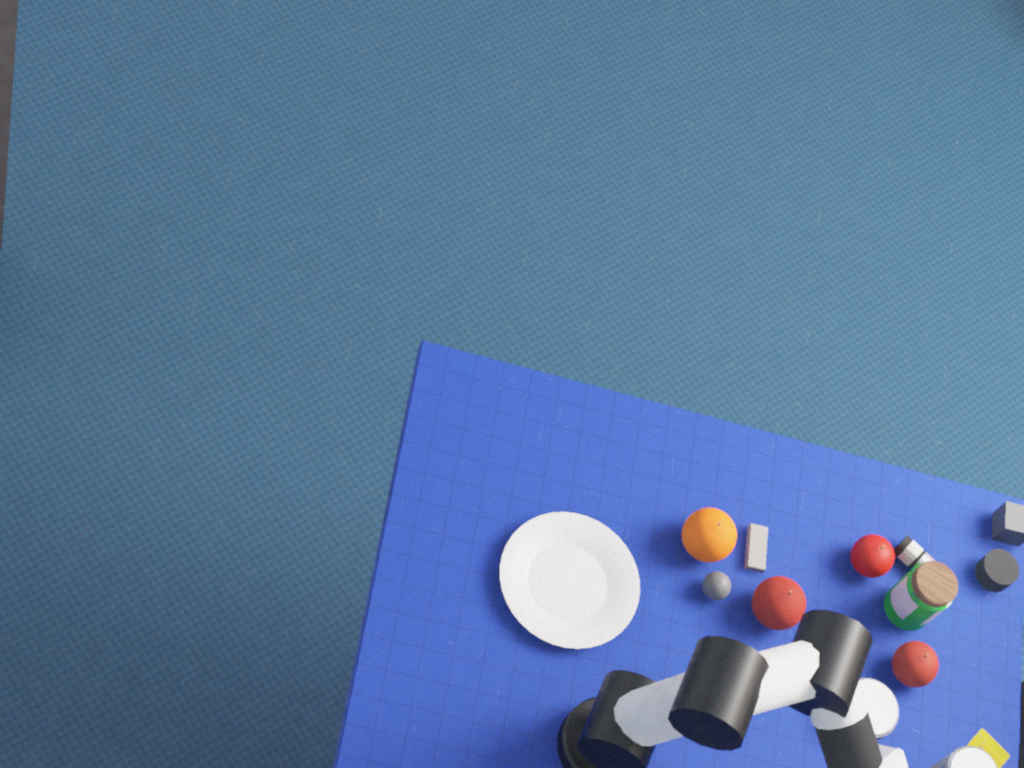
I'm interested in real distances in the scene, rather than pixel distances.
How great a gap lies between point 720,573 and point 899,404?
3.966 feet

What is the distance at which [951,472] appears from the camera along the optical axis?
3.848 meters

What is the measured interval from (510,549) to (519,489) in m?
0.100

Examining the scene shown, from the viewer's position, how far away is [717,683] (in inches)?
92.91

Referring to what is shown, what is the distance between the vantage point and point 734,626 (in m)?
2.799

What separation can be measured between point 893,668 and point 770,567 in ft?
0.714

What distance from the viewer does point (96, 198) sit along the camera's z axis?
11.967 feet

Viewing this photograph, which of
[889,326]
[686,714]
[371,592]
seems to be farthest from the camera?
[889,326]

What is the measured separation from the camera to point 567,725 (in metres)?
2.634

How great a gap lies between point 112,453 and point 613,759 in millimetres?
1245

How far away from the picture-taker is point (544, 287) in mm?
3804

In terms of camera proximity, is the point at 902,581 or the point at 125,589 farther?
the point at 125,589

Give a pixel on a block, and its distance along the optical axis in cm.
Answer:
(756, 548), 284.8 cm

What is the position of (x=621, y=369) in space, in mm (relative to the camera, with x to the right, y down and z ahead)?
(203, -27, 3765)

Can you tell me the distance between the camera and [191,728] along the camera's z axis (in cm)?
325.7

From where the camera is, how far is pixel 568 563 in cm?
277.4

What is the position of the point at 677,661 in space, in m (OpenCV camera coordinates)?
(0.224, 0.376, 2.754)

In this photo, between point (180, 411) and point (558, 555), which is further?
point (180, 411)
